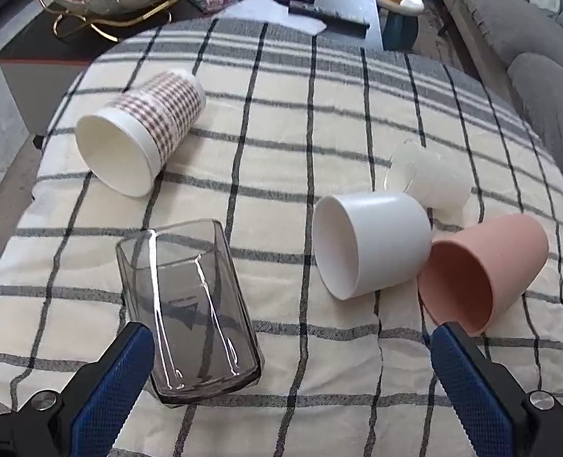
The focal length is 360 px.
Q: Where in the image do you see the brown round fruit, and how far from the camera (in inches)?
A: I can't tell, because I don't see any brown round fruit.
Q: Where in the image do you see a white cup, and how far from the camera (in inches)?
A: (371,242), 8.2 inches
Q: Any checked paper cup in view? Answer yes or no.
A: yes
